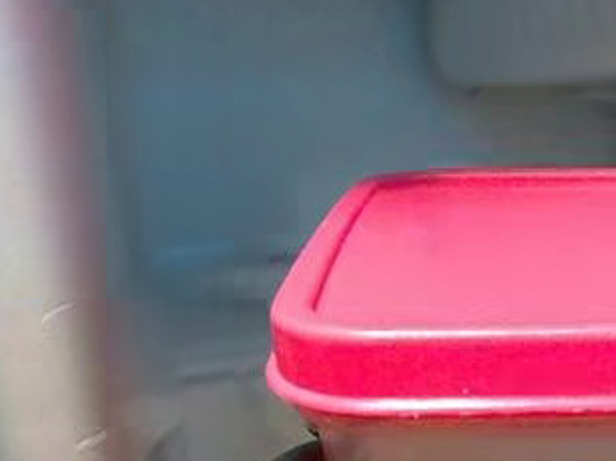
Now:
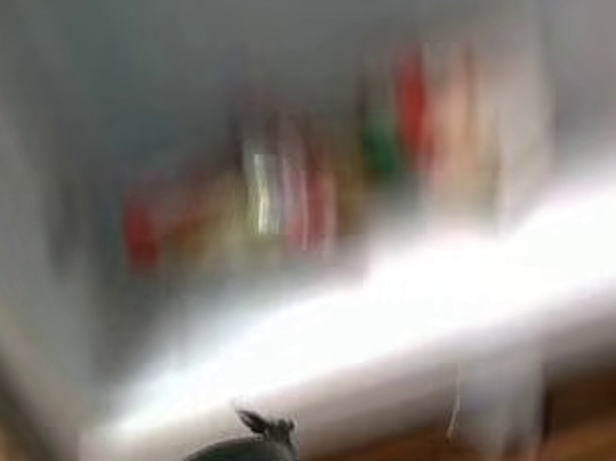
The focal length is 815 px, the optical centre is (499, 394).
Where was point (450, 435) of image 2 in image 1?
out of view
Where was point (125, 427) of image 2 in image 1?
out of view
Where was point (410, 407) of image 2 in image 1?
out of view
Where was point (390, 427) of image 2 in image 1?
out of view
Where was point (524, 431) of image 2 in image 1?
out of view
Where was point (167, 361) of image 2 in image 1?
out of view
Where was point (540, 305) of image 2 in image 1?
out of view
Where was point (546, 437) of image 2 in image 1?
out of view
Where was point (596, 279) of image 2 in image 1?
out of view
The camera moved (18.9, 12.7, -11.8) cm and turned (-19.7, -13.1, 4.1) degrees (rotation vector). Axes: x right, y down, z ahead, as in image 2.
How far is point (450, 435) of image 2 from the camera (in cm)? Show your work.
Match in image 1: out of view, so can't triangulate
Depth by eye ≈ 40.3 cm
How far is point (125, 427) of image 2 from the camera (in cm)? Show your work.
Match in image 1: out of view, so can't triangulate
Depth by eye ≈ 36.6 cm
